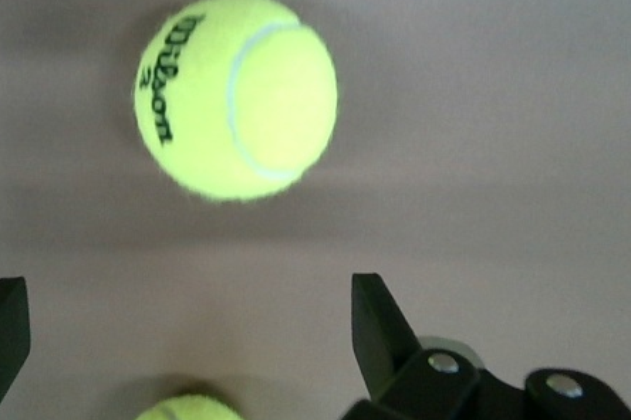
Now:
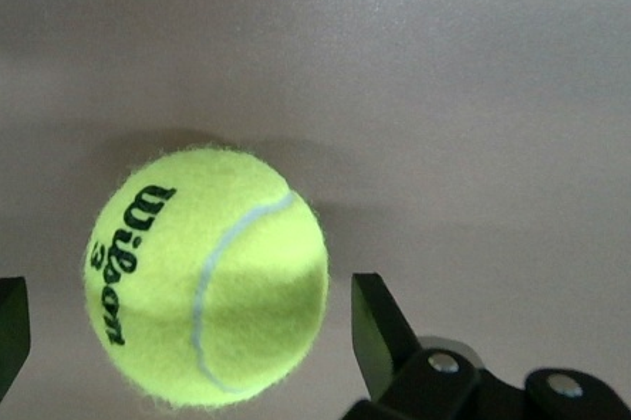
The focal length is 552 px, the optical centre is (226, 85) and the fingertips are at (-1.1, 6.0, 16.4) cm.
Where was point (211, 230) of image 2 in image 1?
[236, 36]
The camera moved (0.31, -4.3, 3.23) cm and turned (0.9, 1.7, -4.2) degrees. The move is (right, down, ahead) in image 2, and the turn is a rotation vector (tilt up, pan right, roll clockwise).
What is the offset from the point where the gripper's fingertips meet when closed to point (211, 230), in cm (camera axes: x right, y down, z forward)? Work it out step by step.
Match in image 1: (236, 36)
Lens distortion: small
With the camera's turn undone = (236, 36) rotated by (-0.9, -1.7, 4.2) degrees = (223, 45)
Parallax in y = 45 - 230 = -185 px
Pixels from centre = 45 - 85 = -40 px
Depth = (focal length * move down - pixels from centre * move ahead) / parallax = (552 * (-4.3) - (-40) * 3.23) / (-185) = (-2373.6 - (-129.2)) / (-185) = -2244.4 / (-185) = 12.1 cm
Right of the camera = (x - centre x) * depth / focal length = (211 - 226) * 12.1 / 552 = -0.3 cm
Down from the camera = (y - centre y) * depth / focal length = (230 - 85) * 12.1 / 552 = 3.2 cm
From the fingertips = (right, down, depth) - fingertips = (-0.3, 3.2, 12.1) - (-1.1, 6.0, 16.4) = (0.8, -2.8, -4.3) cm
Is that point where the fingertips would close? no
